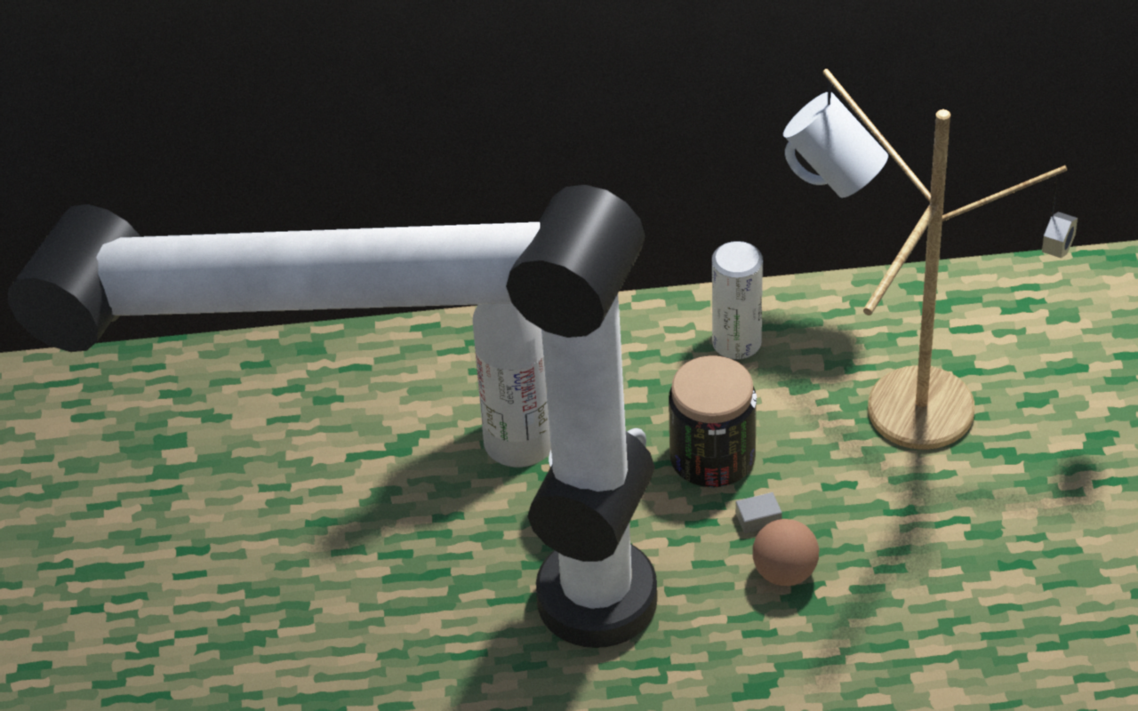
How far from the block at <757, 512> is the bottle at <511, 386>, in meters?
0.28 metres.
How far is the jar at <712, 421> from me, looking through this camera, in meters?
2.91 metres.
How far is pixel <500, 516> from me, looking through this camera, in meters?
2.97 metres.
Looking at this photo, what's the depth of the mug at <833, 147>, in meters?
2.93 metres.
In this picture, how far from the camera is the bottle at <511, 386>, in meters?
2.92 metres.
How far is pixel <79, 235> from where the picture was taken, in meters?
2.60 metres.
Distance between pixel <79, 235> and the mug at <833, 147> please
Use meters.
0.79 metres.
